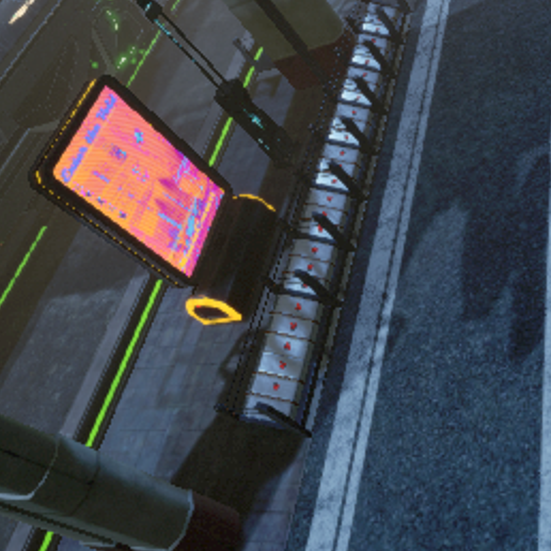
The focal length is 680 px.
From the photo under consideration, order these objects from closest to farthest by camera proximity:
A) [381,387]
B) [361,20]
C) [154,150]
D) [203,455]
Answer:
[381,387] → [203,455] → [361,20] → [154,150]

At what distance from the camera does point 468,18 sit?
1502 cm

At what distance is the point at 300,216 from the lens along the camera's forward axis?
49.1ft

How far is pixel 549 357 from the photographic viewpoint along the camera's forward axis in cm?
984

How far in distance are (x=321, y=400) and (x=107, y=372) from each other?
6460 millimetres

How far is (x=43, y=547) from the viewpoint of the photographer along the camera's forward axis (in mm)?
15838

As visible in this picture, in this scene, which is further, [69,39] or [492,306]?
[69,39]

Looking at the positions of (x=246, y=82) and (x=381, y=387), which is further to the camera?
(x=246, y=82)

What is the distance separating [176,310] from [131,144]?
10170 mm

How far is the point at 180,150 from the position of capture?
13.8 m

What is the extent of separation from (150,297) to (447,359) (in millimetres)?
9258

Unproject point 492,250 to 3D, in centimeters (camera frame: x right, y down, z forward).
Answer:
(372, -42, 1138)

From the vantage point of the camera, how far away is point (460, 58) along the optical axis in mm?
14447

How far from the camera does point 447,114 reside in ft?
45.2

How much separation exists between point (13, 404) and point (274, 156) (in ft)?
30.5

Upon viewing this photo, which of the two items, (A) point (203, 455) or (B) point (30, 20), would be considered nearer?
(A) point (203, 455)

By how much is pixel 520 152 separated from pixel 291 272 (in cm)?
483

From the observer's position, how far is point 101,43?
24555 mm

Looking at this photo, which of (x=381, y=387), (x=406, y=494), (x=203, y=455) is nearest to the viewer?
(x=406, y=494)

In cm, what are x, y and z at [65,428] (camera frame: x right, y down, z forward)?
(-424, 301, 1663)

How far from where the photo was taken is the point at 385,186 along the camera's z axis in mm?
13816

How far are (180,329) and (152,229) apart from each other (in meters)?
4.39

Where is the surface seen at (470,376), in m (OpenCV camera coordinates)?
(3.02, 1.51, 10.53)
